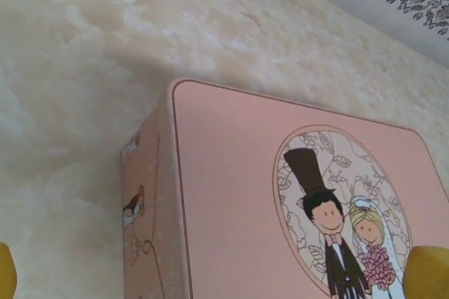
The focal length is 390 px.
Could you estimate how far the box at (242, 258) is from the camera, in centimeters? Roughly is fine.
around 19 cm
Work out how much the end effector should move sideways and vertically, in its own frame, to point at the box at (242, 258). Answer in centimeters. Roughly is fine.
right by 2 cm; down by 7 cm
